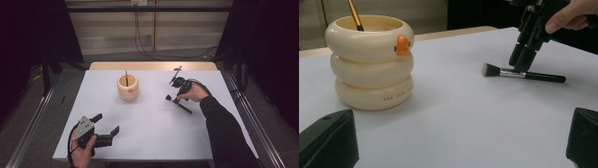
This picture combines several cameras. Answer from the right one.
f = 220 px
(1) Would the cream ringed pot at 371,61 make it through a 3 inches-wide passage?
1) Yes
2) No
Solution: 2) No
(2) Which is nearer to the camera, would you say: the gold-handled brush at 354,13 or the makeup brush at 523,74?
1) the makeup brush
2) the gold-handled brush
Solution: 2) the gold-handled brush
(3) camera to the cream ringed pot at 371,61 distance pls
1) 14.4 inches
2) 9.6 inches
3) 21.7 inches
4) 6.4 inches
Solution: 2) 9.6 inches
